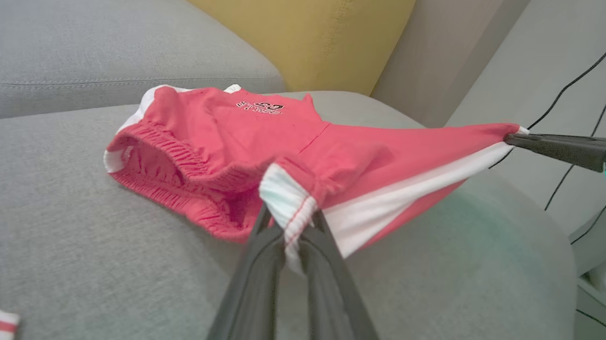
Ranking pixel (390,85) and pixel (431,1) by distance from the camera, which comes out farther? pixel (390,85)
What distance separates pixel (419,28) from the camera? ~29.8 inches
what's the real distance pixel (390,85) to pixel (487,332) ~29.7 inches
